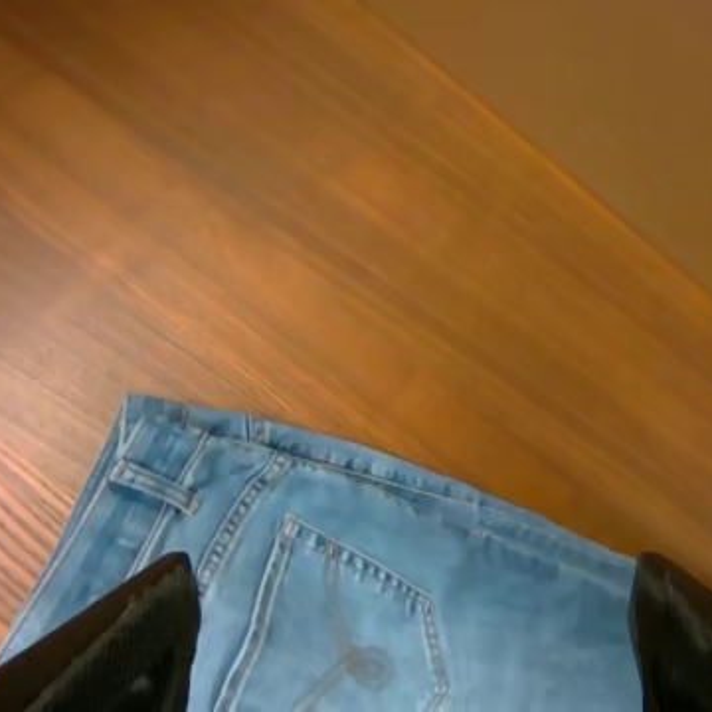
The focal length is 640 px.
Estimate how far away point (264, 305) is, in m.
0.472
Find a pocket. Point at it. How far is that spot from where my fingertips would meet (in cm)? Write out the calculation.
Where the fingertips would meet: at (415, 585), depth ≈ 9.5 cm
Pocket: at (343, 645), depth ≈ 41.1 cm
Ahead = object depth − fingertip depth = 41.1 − 9.5 = 31.6 cm
Right of the fingertips ≈ -4.9 cm
Down from the fingertips ≈ 15.1 cm
Straight-line distance = √(ahead² + right² + down²) = √(31.6² + (-4.9)² + 15.1²) = 35.4 cm
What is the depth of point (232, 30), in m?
0.547
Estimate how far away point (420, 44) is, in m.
0.609
